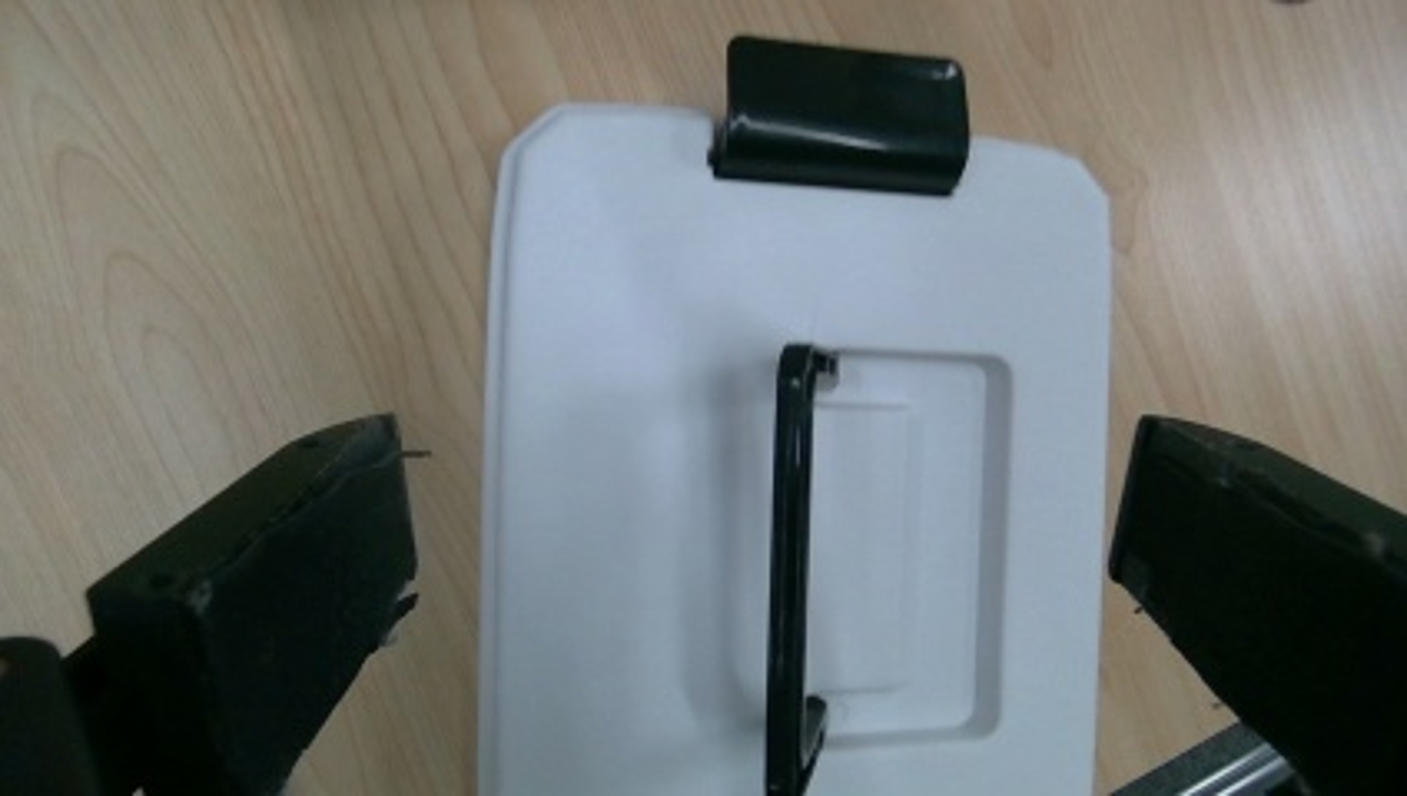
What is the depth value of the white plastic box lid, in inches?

7.4 inches

